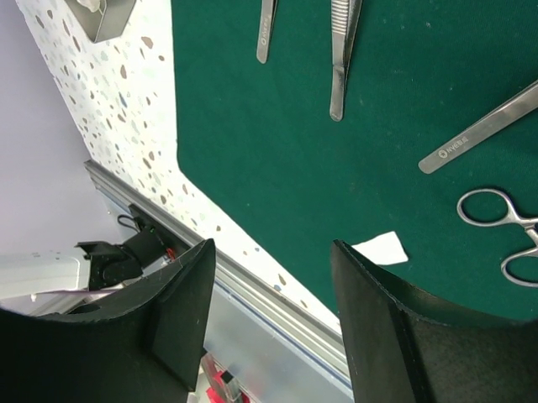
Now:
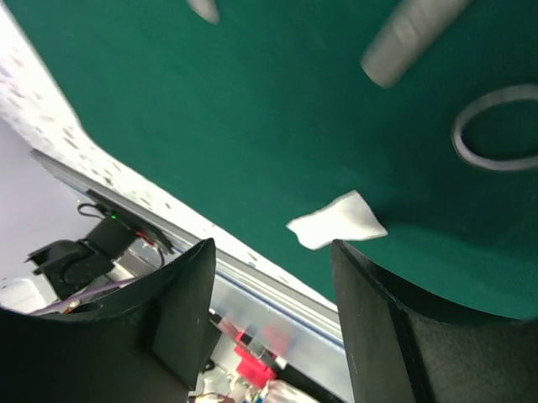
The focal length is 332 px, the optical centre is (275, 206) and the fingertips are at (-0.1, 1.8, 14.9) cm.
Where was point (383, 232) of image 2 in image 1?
[405, 259]
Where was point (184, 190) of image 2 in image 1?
[248, 216]
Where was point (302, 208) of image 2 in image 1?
[351, 240]
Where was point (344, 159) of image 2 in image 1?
[392, 211]
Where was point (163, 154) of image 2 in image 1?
[248, 187]
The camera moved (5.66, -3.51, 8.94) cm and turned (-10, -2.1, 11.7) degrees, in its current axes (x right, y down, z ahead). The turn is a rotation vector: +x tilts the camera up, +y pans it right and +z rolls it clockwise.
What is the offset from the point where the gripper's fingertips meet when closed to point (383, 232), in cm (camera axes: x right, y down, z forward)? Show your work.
Same point in image 1: (405, 259)
Lens distortion: small
Without the rotation = (405, 259) rotated by (10, 2.1, -11.7) degrees = (421, 172)
Shift in y = 172 - 232 = -60 px
Pixels from centre = 172 - 206 = -34 px
Depth = (focal length * move down - pixels from centre * move ahead) / shift = (332 * (-3.51) - (-34) * 8.94) / (-60) = (-1165.32 - (-303.96)) / (-60) = -861.36 / (-60) = 14.4 cm
Right of the camera = (x - centre x) * depth / focal length = (383 - 275) * 14.4 / 332 = 4.7 cm
Down from the camera = (y - centre y) * depth / focal length = (232 - 206) * 14.4 / 332 = 1.1 cm
Offset = (right, down, depth) - fingertips = (4.7, 1.1, 14.4) - (-0.1, 1.8, 14.9) = (4.8, -0.7, -0.5) cm
Between the fingers? maybe
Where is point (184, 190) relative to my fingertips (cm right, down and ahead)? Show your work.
Same point in image 1: (248, 216)
Lens distortion: small
Without the rotation = (248, 216) rotated by (10, 2.1, -11.7) degrees = (257, 162)
Shift in x = 257 - 184 = 73 px
Pixels from centre = 257 - 275 = -18 px
Depth = (focal length * move right - pixels from centre * move ahead) / shift = (332 * 5.66 - (-18) * 8.94) / 73 = (1879.12 - (-160.92)) / 73 = 2040.04 / 73 = 27.9 cm
Right of the camera = (x - centre x) * depth / focal length = (184 - 275) * 27.9 / 332 = -7.6 cm
Down from the camera = (y - centre y) * depth / focal length = (190 - 206) * 27.9 / 332 = -1.3 cm
Offset = (right, down, depth) - fingertips = (-7.6, -1.3, 27.9) - (-0.1, 1.8, 14.9) = (-7.5, -3.1, 13.0) cm
Between the fingers? no
